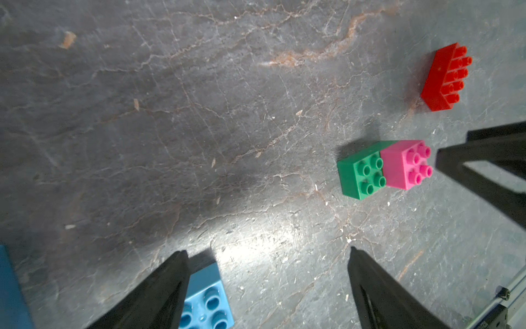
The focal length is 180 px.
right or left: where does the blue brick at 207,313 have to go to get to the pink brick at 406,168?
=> right
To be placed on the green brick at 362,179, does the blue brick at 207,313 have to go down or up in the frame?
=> up
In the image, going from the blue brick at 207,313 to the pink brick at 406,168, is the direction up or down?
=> up
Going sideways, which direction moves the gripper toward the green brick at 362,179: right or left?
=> right
